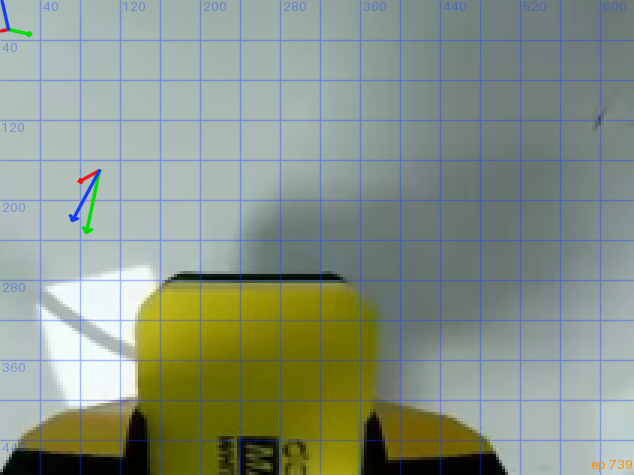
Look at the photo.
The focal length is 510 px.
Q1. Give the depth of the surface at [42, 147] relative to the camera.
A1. 159 mm.

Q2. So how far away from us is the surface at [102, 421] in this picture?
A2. 85 mm.

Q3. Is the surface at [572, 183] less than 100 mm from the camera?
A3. No.

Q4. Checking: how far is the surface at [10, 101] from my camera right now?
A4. 156 mm.

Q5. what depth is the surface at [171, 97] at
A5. 161 mm.

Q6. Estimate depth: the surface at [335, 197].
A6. 168 mm.

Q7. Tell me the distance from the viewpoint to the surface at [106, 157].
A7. 161 mm.

